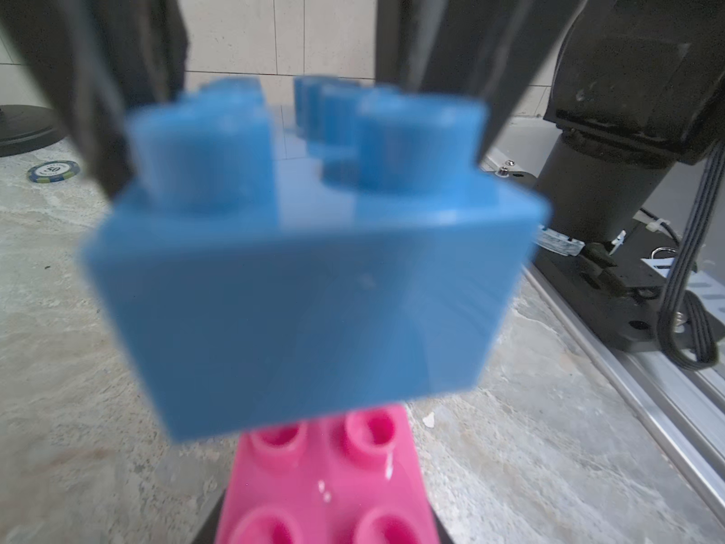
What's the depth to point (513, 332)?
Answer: around 17.8cm
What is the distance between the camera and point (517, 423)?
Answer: around 14.0cm
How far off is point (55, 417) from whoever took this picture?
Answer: around 10.6cm
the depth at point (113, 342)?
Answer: around 13.4cm
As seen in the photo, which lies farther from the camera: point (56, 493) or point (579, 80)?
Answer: point (579, 80)
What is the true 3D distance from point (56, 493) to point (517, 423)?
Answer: around 17.9cm
